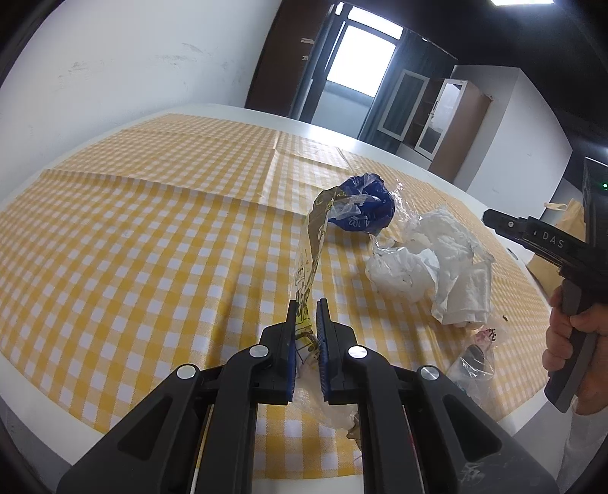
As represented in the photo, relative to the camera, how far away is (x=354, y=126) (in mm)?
3237

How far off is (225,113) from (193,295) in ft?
2.643

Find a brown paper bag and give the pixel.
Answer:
(572, 222)

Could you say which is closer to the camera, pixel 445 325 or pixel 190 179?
pixel 445 325

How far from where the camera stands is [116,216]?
18.7cm

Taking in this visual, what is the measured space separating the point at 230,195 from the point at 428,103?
3.170 meters

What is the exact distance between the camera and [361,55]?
96.50 inches

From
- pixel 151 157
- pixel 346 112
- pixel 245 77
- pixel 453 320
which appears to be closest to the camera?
pixel 453 320

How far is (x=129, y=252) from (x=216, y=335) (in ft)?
0.372

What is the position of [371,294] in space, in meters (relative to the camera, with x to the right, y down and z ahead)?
(0.064, 0.042, 0.225)

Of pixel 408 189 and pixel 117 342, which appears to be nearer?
pixel 117 342

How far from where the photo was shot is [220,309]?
6.28 inches

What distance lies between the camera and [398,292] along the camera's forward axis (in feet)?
0.665

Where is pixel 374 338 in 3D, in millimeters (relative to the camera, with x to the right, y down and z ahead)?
(58, 73, 184)

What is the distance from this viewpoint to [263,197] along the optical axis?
0.304 meters

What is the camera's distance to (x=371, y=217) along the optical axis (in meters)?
0.265

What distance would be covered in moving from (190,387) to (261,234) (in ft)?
0.635

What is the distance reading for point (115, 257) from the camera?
15.4 centimetres
